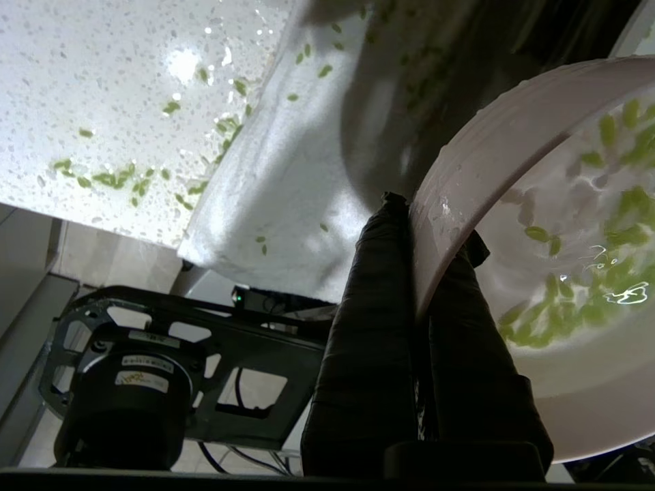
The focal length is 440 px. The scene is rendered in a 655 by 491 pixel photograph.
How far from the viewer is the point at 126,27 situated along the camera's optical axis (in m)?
0.307

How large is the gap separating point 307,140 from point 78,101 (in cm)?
16.1

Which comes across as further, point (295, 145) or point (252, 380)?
point (252, 380)

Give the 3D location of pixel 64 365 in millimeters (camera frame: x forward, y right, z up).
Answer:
(398, -224, -103)

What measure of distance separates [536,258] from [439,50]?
0.223 m

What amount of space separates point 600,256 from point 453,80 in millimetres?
222

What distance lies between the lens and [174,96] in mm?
332

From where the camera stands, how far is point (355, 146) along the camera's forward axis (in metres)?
0.361

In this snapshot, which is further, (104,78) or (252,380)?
(252,380)

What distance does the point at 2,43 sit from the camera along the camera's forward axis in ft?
0.993

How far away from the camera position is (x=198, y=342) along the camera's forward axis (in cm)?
41.1

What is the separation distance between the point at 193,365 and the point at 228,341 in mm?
36

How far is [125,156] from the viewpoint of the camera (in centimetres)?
34.9

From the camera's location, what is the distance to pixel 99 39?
12.14 inches

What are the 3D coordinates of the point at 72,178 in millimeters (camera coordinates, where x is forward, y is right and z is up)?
(352, -191, 51)

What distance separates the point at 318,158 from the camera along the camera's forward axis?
36.5 cm

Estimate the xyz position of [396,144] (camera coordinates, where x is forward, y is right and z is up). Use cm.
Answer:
(36.2, 5.7, 8.3)

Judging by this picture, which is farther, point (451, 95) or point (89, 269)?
point (89, 269)

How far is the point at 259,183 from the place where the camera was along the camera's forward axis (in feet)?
1.208

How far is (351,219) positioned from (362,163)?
52 mm

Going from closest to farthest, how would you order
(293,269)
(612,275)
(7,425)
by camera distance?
(612,275) → (293,269) → (7,425)

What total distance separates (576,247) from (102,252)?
1389mm

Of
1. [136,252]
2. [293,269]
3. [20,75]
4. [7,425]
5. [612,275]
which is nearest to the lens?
[612,275]
